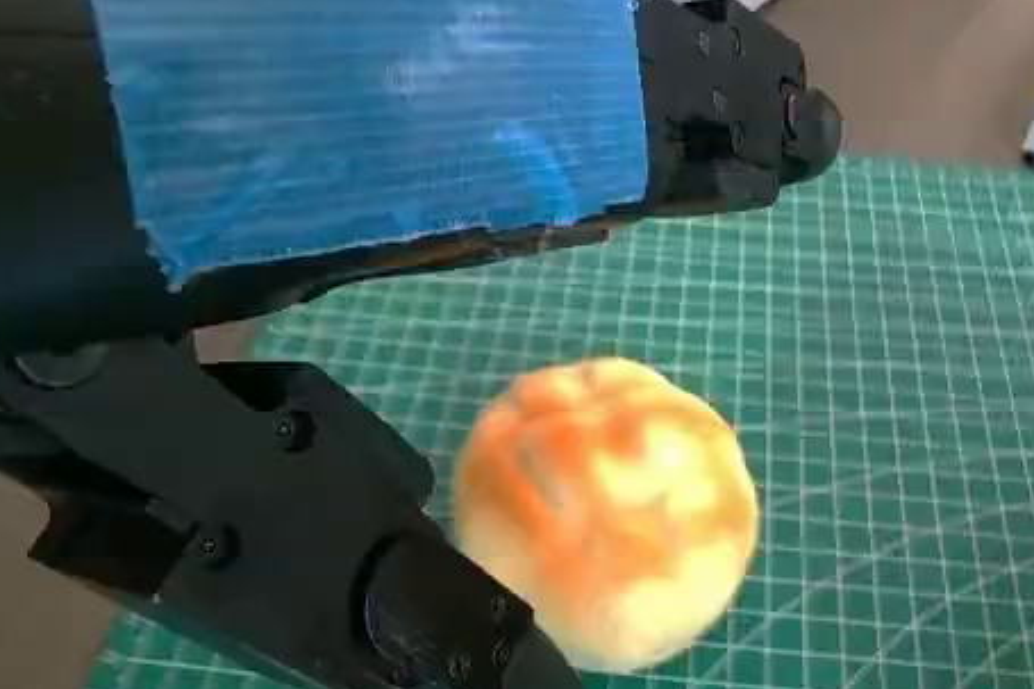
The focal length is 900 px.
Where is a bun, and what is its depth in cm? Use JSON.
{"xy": [605, 510], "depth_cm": 19.5}
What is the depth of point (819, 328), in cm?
29.4
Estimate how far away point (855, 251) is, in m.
0.32
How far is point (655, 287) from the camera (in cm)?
30.2
